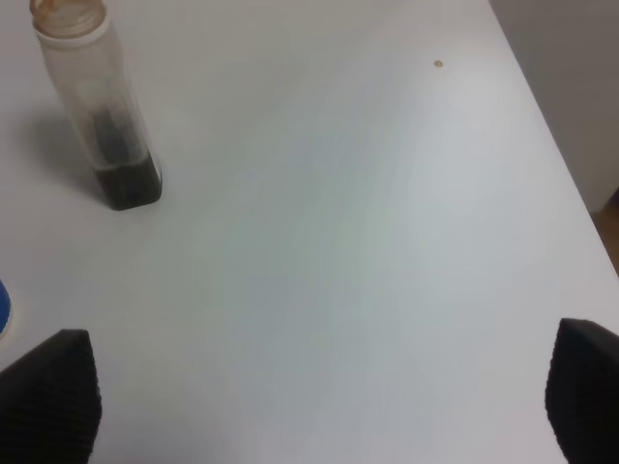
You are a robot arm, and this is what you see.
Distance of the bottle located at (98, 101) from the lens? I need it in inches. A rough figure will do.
13
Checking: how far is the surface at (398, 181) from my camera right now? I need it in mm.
451
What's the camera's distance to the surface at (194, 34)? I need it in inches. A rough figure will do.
22
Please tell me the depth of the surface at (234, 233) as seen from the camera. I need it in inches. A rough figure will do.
17
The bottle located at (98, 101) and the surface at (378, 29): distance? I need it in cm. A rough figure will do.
31
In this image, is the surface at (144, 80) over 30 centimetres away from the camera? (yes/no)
Yes
